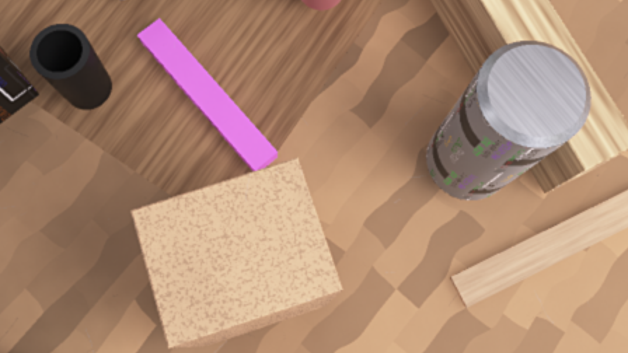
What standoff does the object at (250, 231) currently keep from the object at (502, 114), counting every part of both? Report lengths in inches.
3.5
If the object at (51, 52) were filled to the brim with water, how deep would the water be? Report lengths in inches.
2.0
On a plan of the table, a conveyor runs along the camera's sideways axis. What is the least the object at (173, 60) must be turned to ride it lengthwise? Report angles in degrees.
49
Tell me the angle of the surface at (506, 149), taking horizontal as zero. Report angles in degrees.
90
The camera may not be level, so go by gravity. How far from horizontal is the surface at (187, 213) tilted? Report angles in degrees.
0
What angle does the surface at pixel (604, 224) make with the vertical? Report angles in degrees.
90
